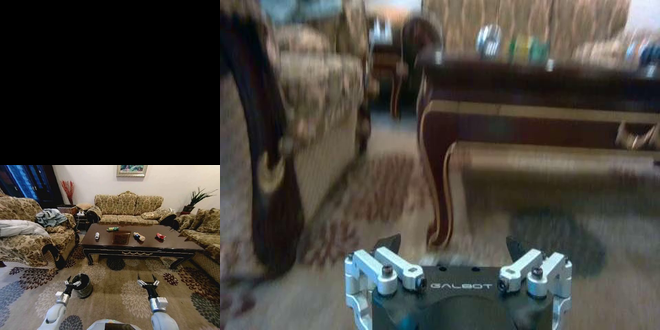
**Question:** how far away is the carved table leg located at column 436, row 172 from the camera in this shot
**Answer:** Around 0.731 m.

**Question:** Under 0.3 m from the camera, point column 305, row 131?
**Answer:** No.

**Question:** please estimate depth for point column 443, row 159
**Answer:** I'd estimate 0.718 m.

